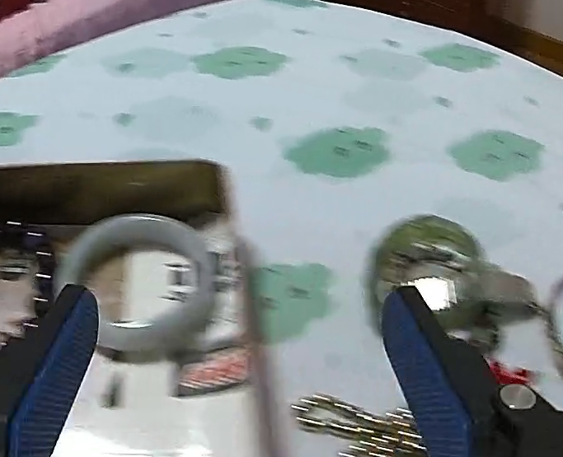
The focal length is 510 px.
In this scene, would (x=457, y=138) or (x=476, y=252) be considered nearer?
(x=476, y=252)

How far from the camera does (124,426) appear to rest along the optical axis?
0.595ft

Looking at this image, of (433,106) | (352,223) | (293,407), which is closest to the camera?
(293,407)

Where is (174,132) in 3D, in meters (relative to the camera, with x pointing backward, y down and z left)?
(-0.312, -0.060, 0.068)

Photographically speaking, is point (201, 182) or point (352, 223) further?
point (352, 223)

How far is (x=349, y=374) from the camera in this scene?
0.684ft

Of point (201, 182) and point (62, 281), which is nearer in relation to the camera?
point (62, 281)

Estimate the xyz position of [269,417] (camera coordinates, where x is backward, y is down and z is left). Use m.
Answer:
(-0.193, 0.076, 0.004)

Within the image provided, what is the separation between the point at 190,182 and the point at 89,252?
5.9 centimetres

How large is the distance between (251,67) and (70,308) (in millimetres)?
296

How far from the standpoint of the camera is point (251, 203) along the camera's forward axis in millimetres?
276

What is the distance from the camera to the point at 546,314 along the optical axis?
0.750 ft

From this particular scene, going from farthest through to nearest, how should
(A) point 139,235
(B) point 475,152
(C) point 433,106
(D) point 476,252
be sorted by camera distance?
(C) point 433,106 > (B) point 475,152 > (A) point 139,235 > (D) point 476,252

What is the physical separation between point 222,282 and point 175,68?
20.1cm

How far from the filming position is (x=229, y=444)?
0.180 m

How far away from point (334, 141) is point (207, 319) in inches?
5.84

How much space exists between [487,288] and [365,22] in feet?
0.949

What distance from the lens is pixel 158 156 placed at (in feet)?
0.974

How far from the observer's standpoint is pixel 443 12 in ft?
4.705

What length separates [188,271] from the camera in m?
0.238

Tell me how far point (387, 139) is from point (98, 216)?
0.182 metres

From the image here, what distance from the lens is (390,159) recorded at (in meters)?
0.302

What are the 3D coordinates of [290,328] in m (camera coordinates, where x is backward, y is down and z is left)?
(-0.223, 0.045, -0.004)
